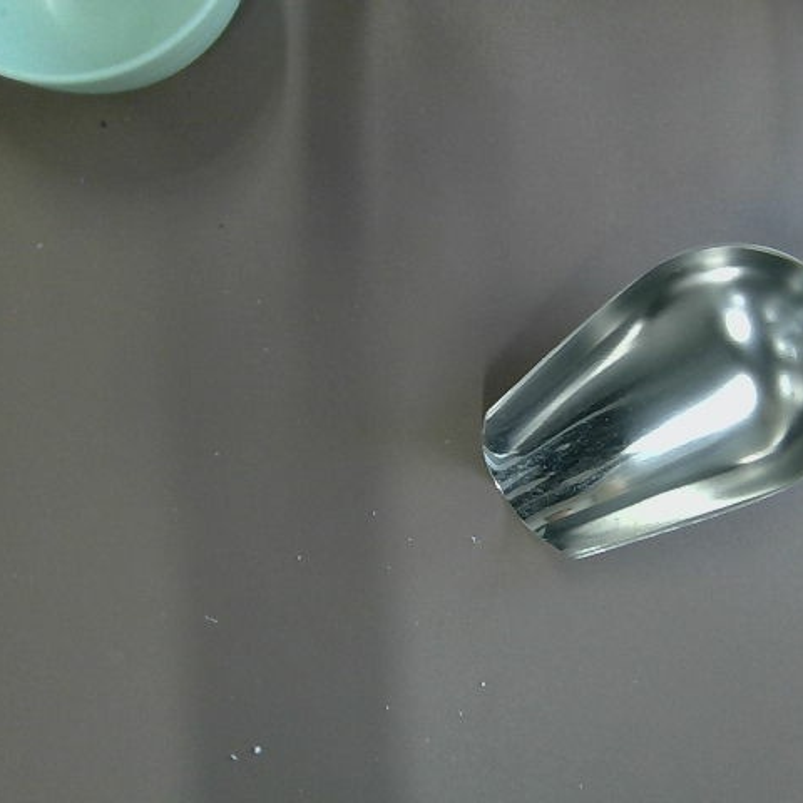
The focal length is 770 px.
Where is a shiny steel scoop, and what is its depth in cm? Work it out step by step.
Location: (681, 402)
Opposite edges: (719, 246), (800, 478)
Apparent size = √((800 − 719)² + (478 − 246)²) = 246 px
Actual size ≈ 9.1 cm
Depth = focal length × actual size / apparent size = 770 × 9.1 / 246 = 28.5 cm
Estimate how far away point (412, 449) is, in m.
0.33
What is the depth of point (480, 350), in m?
0.33
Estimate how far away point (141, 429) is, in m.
0.33
